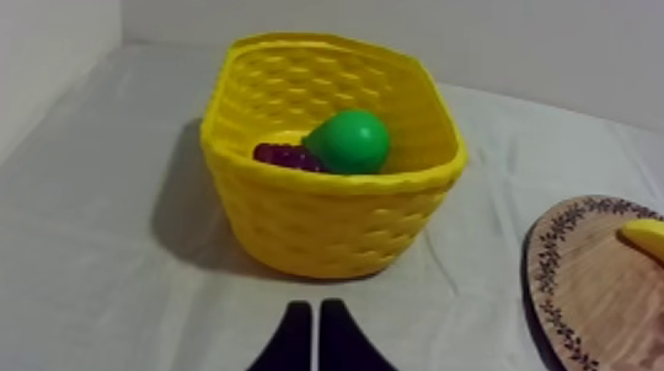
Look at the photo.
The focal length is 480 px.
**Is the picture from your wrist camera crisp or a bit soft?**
The picture is a bit soft and blurry.

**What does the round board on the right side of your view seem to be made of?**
It seems to be made of wood.

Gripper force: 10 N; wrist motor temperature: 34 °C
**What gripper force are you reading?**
The gripper force reads 10 N.

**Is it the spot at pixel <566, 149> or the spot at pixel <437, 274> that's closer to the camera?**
the spot at pixel <437, 274>

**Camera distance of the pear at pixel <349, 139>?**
43.8 cm

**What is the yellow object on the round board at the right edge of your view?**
Part of what looks like a banana

